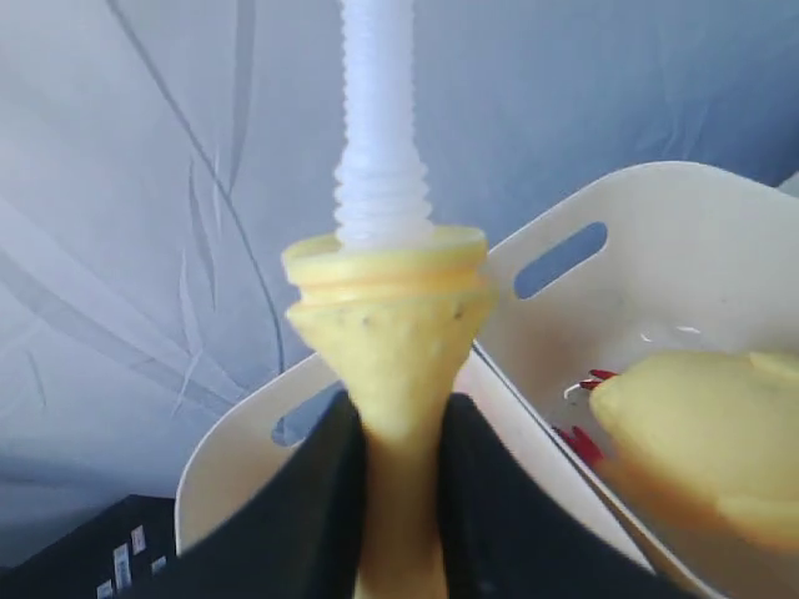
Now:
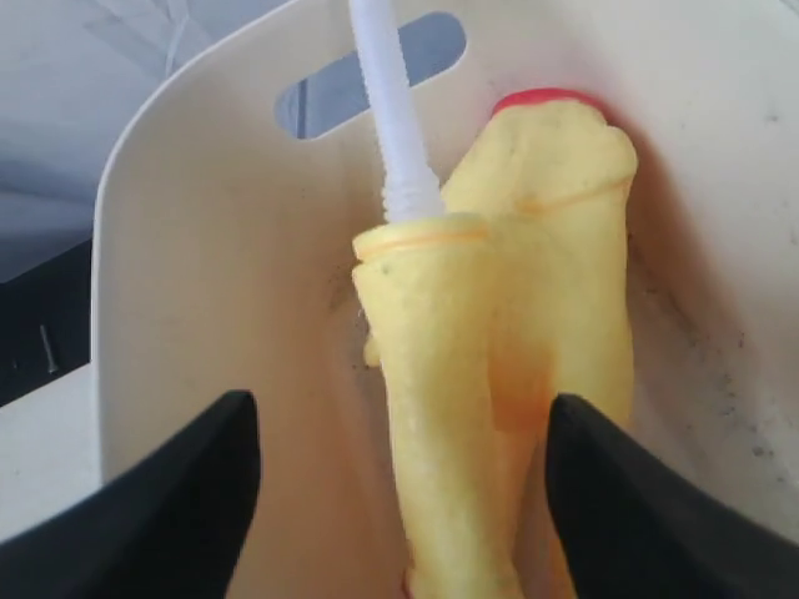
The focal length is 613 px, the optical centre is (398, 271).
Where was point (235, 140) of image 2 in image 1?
[248, 457]
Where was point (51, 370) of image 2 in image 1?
out of view
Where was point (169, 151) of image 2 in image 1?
[212, 472]
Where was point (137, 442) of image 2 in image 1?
out of view
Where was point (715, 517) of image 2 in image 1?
on the gripper
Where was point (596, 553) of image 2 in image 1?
on the gripper
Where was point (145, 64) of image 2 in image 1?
[169, 384]
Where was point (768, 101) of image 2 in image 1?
[513, 424]
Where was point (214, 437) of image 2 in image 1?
on the gripper
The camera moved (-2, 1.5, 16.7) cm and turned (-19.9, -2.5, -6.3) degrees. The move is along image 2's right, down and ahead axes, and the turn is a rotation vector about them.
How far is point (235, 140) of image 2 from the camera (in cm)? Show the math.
Same point in image 1: (248, 457)
Lens distortion: small
Corrected for the turn = (248, 457) rotated by (19.9, 2.5, 6.3) degrees = (274, 223)
Shift in y = 223 - 140 = 83 px
Pixels from centre = 223 - 271 = -48 px
Depth = (focal length * move down - pixels from centre * move ahead) / shift = (613 * 1.5 - (-48) * 16.7) / 83 = (919.5 - (-801.6)) / 83 = 1721.1 / 83 = 20.7 cm
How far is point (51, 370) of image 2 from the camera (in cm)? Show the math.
Same point in image 1: out of view, so can't triangulate
Estimated depth: about 63.8 cm
